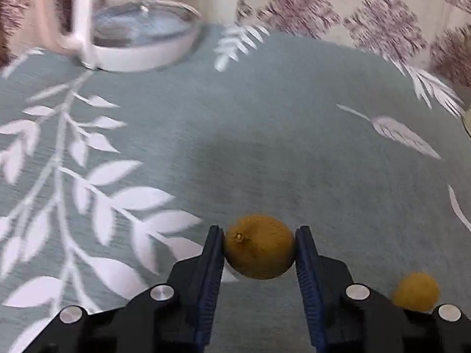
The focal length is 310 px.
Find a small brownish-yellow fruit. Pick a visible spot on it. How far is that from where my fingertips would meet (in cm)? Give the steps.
Where the fingertips would meet: pixel (257, 239), depth ≈ 13.1 cm
Small brownish-yellow fruit: pixel (259, 245), depth ≈ 11.2 cm
Ahead = object depth − fingertip depth = 11.2 − 13.1 = -1.9 cm
Right of the fingertips ≈ 0.1 cm
Down from the fingertips ≈ -0.2 cm
Distance = √(ahead² + right² + down²) = √((-1.9)² + 0.1² + (-0.2)²) = 1.9 cm
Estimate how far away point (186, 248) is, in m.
0.16
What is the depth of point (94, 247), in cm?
14.7
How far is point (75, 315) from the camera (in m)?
0.06
